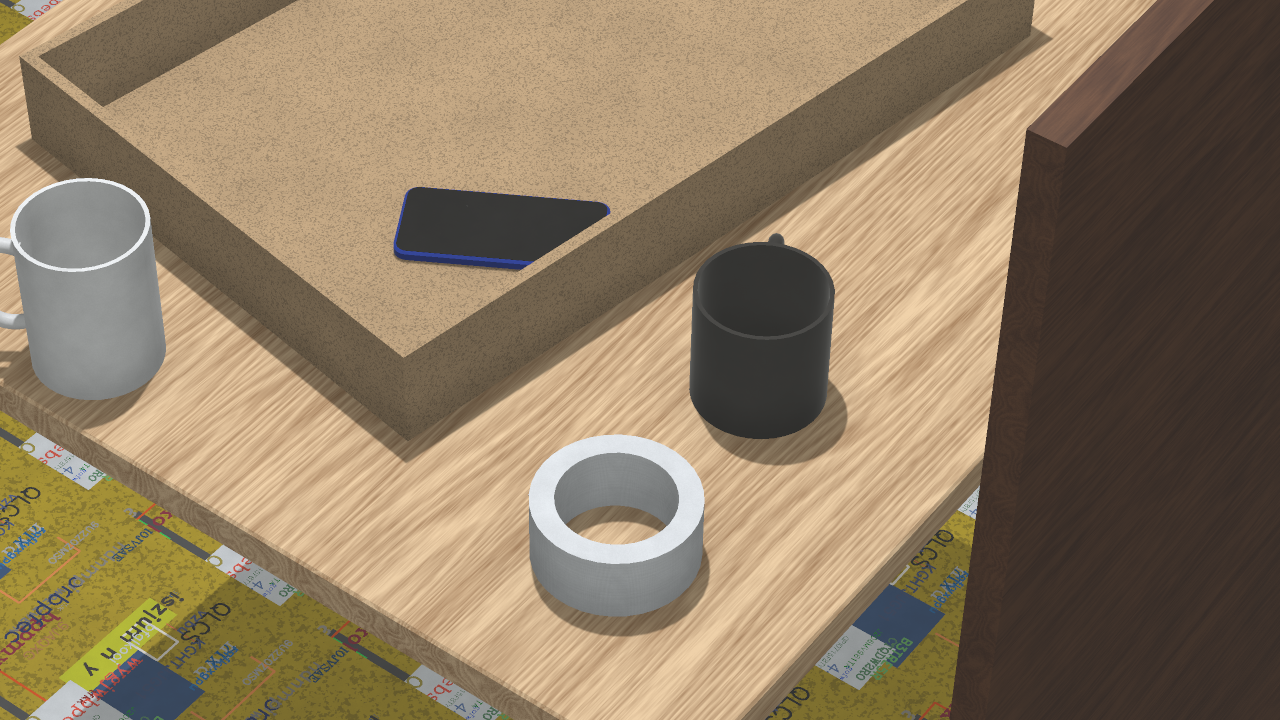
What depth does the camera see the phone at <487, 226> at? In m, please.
About 2.19 m
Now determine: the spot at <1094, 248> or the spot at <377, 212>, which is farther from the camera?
The spot at <377, 212>
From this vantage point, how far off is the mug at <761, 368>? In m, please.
About 2.03 m
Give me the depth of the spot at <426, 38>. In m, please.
About 2.35 m
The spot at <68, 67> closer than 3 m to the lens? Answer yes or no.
Yes
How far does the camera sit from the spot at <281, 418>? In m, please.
About 2.08 m
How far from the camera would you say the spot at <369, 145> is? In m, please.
About 2.26 m
